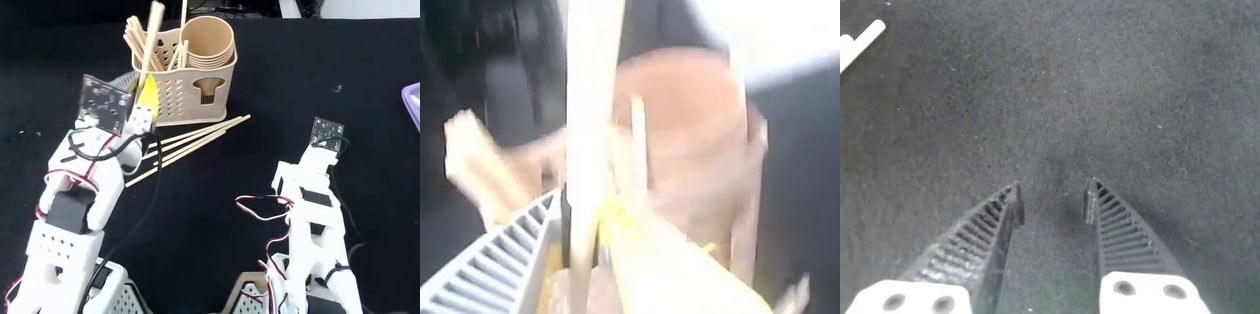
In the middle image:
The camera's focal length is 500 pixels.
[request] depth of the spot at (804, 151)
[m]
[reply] 0.500
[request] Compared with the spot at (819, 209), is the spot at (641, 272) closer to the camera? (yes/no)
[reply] Yes
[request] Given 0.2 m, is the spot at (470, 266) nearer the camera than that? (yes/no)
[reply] Yes
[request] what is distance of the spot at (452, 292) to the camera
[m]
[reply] 0.089
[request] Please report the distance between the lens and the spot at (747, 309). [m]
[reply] 0.085
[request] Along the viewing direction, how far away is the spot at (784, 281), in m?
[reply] 0.392
